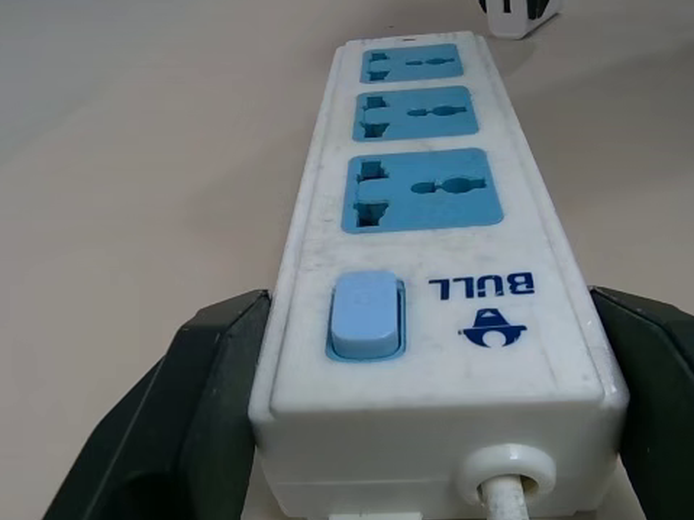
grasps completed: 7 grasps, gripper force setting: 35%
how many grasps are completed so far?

7 grasps are completed so far.

Could you estimate how far the surface at (222,330) is from the camera, in mm?

Looks like 79 mm.

What's the distance to the blue switch at (364,316) from the camera position, in mm?

Approximately 88 mm.

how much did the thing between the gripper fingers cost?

can't tell from a photo

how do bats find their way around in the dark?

Most bats use echolocation, making calls and listening for the echoes.

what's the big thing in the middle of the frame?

a power strip

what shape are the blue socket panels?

rectangular, with rounded corners

